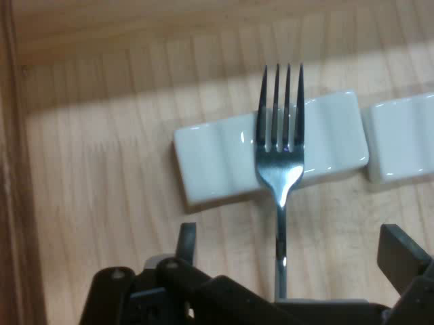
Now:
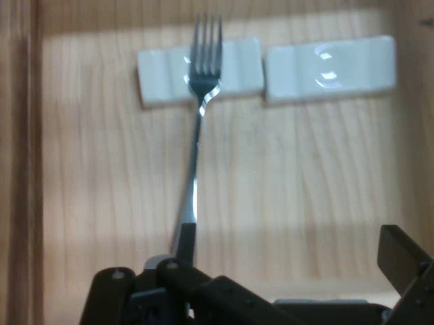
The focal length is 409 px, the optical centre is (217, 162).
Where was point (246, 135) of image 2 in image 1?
[347, 236]
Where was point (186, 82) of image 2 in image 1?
[251, 167]
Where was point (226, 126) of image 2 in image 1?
[314, 223]
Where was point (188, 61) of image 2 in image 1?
[251, 137]
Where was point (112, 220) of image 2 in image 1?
out of view
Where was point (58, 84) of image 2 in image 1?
[57, 184]
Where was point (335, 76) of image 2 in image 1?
out of view
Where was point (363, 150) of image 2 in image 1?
out of view
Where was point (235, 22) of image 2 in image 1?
[307, 67]
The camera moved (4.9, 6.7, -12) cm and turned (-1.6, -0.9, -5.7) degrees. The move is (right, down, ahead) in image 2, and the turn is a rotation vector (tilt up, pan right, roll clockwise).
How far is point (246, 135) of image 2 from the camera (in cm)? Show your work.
Match in image 1: (347, 236)
Lens distortion: small
With the camera's turn undone = (347, 236) rotated by (1.6, 0.9, 5.7) degrees = (346, 237)
Parallax in y = 237 - 135 = 102 px
Pixels from centre = 237 - 162 = 75 px
Depth = (focal length * move down - pixels from centre * move ahead) / parallax = (409 * 6.7 - 75 * (-12)) / 102 = (2740.3 - (-900)) / 102 = 3640.3 / 102 = 35.7 cm
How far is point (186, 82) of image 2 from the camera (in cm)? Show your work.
Match in image 1: (251, 167)
Lens distortion: small
With the camera's turn undone = (251, 167) rotated by (1.6, 0.9, 5.7) degrees = (257, 159)
Parallax in y = 159 - 82 = 77 px
Pixels from centre = 159 - 162 = -3 px
Depth = (focal length * move down - pixels from centre * move ahead) / parallax = (409 * 6.7 - (-3) * (-12)) / 77 = (2740.3 - 36) / 77 = 2704.3 / 77 = 35.1 cm
